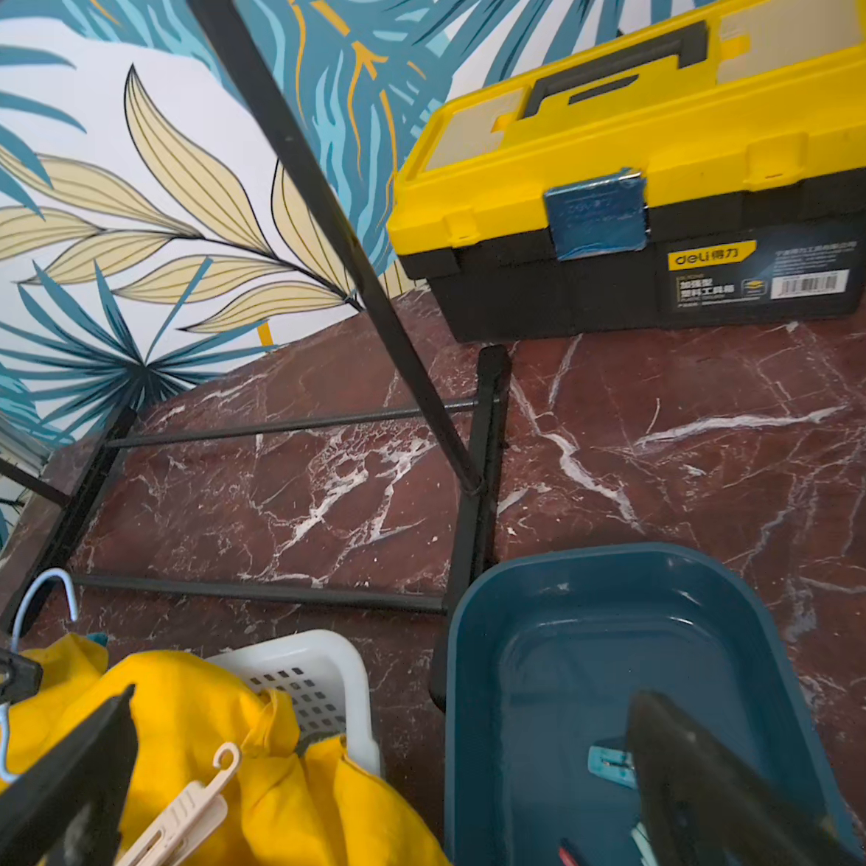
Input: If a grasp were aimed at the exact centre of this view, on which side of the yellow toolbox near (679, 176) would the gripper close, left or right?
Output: left
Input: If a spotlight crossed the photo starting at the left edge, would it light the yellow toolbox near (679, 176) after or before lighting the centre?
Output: after
